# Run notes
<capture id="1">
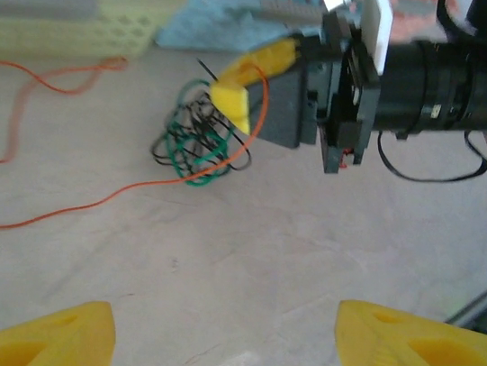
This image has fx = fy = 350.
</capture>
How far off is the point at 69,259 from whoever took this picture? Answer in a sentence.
I'd say 23.4 centimetres.

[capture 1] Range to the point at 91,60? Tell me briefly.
27.7 centimetres or so.

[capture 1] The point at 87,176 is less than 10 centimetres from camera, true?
no

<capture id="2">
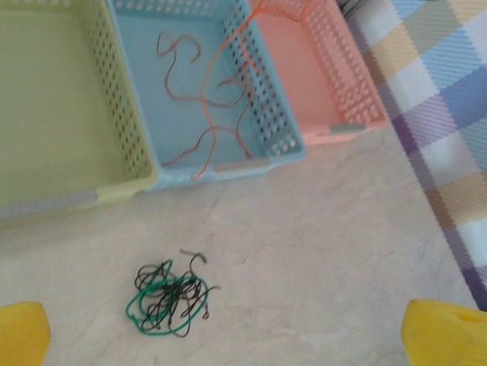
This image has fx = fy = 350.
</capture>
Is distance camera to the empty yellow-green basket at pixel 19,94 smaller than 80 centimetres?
yes

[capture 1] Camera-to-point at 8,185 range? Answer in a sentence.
I'd say 22.5 centimetres.

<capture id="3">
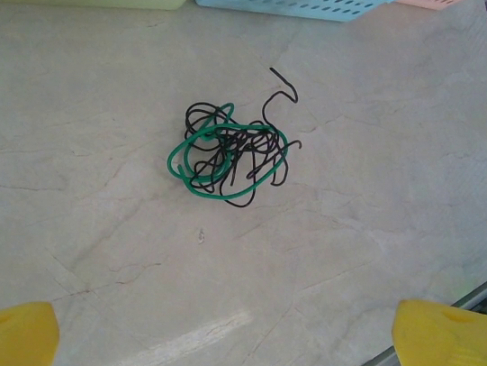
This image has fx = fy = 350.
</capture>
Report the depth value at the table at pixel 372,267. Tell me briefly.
About 37.1 centimetres.

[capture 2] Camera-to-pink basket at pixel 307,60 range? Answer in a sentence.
The pink basket at pixel 307,60 sits about 68.0 centimetres away.

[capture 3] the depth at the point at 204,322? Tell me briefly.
Estimated at 26.2 centimetres.

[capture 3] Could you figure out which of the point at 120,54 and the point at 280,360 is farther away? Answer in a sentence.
The point at 280,360 lies farther out.

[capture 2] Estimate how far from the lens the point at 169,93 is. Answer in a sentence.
It's about 48.9 centimetres away.

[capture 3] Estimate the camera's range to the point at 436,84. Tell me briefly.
Approximately 48.5 centimetres.

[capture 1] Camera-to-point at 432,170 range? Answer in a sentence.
The depth is 50.3 centimetres.

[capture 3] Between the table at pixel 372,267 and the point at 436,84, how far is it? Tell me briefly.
About 27.5 centimetres apart.

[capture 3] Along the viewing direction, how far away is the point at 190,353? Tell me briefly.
About 25.3 centimetres from the camera.

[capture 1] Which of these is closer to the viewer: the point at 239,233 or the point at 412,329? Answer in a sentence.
The point at 412,329 is in front.

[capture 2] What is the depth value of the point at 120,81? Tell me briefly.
Around 38.4 centimetres.

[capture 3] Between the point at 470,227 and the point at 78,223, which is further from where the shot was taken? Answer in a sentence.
The point at 470,227 is more distant.

